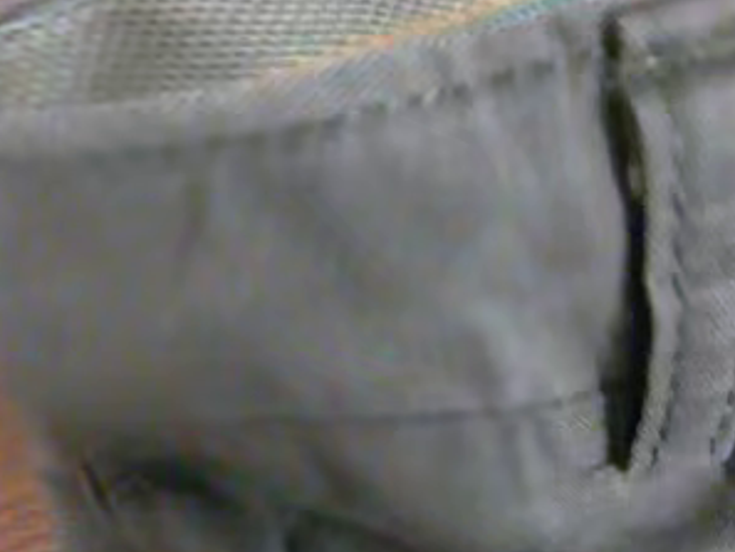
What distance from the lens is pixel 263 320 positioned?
0.359 ft

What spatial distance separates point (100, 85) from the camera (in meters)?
0.112

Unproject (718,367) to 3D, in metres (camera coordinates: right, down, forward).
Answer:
(0.053, 0.014, 0.118)

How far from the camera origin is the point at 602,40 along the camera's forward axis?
114 mm

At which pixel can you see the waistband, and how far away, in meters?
(342, 248), 0.111 meters

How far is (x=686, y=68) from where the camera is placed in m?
0.116

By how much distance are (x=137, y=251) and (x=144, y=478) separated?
0.031 meters

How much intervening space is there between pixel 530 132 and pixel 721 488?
61mm

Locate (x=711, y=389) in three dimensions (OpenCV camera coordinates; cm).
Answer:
(5.2, 1.7, 11.8)

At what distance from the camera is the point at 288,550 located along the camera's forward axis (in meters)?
0.109

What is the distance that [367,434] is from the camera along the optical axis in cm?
10.9

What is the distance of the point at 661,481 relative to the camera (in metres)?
0.117

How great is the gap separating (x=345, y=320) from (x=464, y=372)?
0.059ft

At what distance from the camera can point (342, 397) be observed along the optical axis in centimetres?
10.9

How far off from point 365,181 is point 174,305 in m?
0.031
